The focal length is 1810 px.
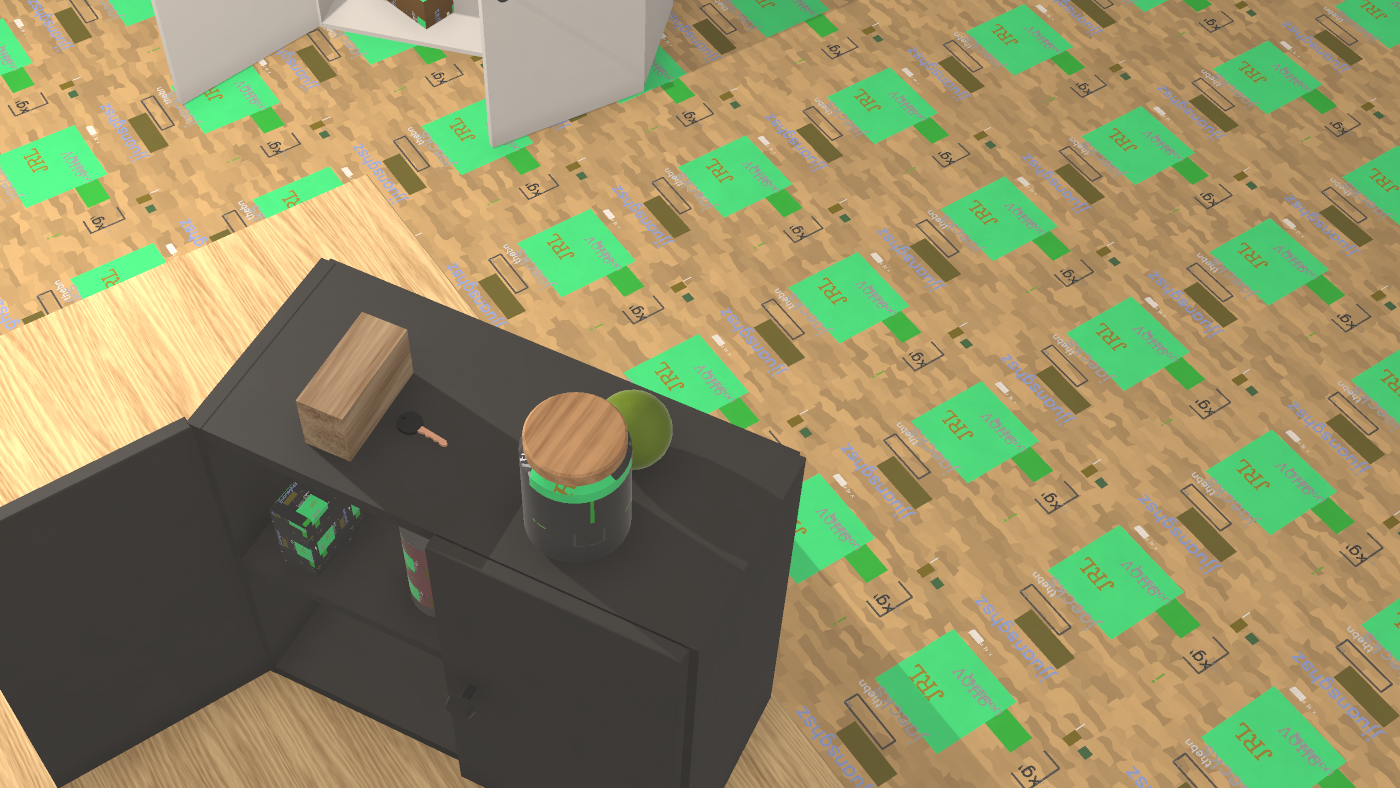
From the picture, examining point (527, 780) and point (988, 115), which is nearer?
point (527, 780)

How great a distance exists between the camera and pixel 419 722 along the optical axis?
1.84 meters

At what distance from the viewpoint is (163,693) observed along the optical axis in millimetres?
1790

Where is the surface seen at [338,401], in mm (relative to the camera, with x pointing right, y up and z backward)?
(-296, -6, -1481)

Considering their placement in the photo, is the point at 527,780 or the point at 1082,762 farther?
the point at 1082,762

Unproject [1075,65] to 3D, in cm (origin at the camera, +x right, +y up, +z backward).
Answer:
(71.3, 62.3, -343.3)

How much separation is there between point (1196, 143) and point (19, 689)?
2383 mm

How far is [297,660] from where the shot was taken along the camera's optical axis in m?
1.88

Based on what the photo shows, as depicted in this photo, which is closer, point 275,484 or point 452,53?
point 275,484

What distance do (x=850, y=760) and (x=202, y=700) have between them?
1034 mm

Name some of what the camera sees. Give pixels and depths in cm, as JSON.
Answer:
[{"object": "key", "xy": [416, 427], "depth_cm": 153.7}]

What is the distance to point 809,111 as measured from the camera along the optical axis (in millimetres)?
3332

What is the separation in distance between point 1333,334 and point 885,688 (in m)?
1.05

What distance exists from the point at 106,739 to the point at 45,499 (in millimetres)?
396

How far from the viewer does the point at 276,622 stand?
1.83m

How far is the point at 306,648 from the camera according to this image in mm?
1885

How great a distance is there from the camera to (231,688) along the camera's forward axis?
186.0cm

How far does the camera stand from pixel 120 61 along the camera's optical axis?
3.34 meters
